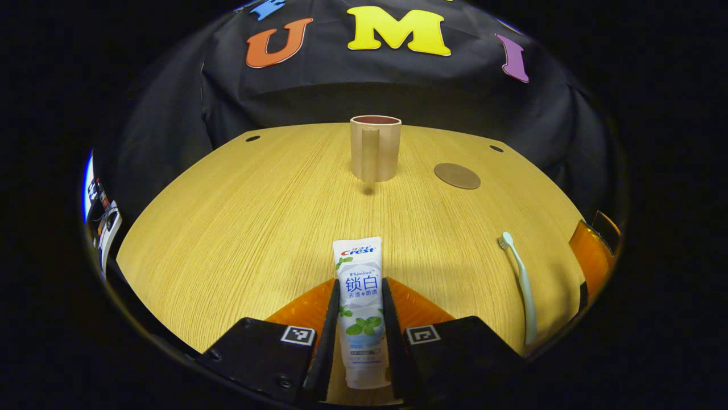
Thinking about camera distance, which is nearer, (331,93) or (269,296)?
(269,296)

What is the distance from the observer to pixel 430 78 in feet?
1.340

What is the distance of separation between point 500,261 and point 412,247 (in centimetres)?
11.2

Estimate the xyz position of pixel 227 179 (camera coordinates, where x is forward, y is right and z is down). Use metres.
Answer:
(0.294, -0.274, -0.070)

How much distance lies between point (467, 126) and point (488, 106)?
0.440 ft

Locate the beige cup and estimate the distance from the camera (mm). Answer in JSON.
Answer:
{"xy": [376, 148], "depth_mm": 215}

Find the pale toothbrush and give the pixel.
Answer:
[522,285]

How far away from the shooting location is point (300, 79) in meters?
0.437

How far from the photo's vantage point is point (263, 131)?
541 millimetres

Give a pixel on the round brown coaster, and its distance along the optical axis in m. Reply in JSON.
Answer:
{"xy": [456, 175], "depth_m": 0.294}

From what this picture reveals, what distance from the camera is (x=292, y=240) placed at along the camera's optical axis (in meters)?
0.188

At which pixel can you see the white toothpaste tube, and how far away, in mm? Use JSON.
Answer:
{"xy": [360, 296], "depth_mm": 117}

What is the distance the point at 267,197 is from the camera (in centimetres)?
24.7

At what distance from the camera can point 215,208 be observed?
8.85 inches

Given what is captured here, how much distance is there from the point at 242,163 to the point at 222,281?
12.84 inches

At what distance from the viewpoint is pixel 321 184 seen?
0.271 meters

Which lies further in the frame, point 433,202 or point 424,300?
point 433,202

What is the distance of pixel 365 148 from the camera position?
0.215m

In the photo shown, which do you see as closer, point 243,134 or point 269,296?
point 269,296

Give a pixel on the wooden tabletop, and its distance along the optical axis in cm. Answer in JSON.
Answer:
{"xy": [238, 228], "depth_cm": 19.6}

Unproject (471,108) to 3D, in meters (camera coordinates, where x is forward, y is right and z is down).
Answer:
(0.458, 0.384, -0.401)

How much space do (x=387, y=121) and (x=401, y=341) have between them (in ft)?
1.009
